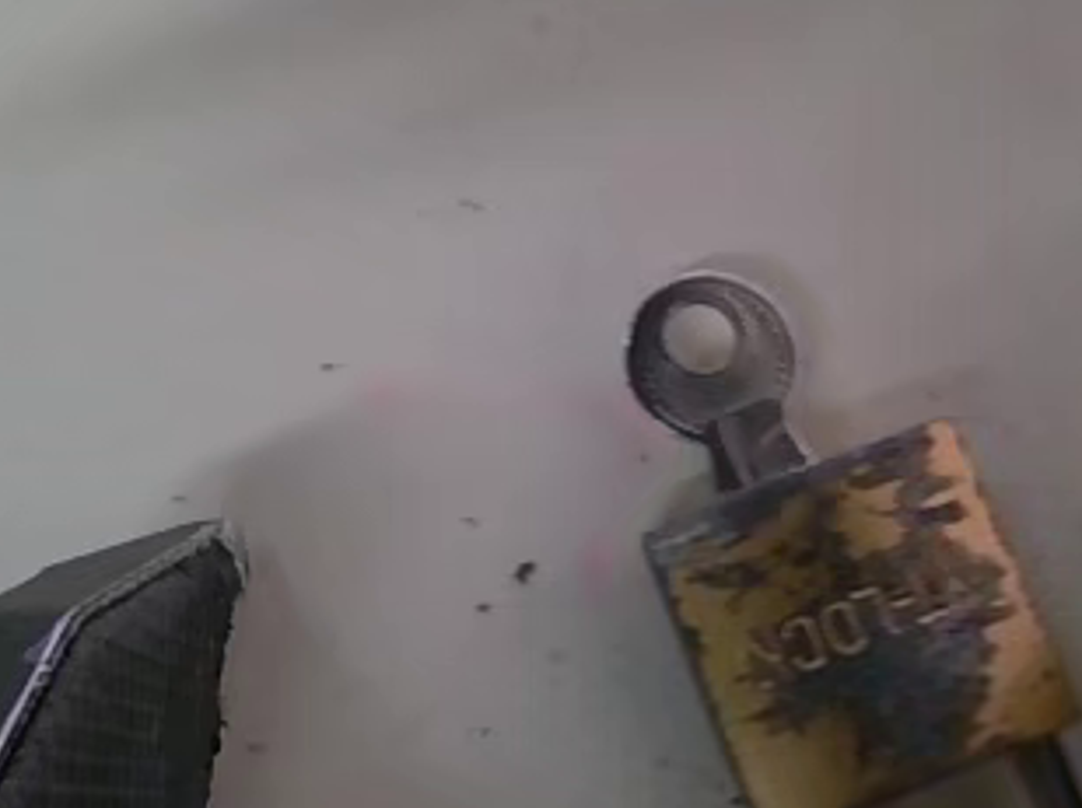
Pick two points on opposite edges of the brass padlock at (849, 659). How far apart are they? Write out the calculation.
True size ≈ 2.3 cm
Edge pixels: (715, 717), (1024, 585)
Size in pixels = √((1024 − 715)² + (717 − 585)²) = 336 px
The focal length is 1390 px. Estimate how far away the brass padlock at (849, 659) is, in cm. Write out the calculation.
Distance from the camera = focal length × true size / size in pixels = 1390 × 2.3 / 336 = 9.5 cm
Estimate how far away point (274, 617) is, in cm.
10.6
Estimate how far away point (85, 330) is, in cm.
11.1
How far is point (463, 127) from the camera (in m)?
0.112
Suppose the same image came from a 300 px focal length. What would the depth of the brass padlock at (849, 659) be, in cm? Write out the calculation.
Distance from the camera = focal length × true size / size in pixels = 300 × 2.3 / 336 = 2.1 cm
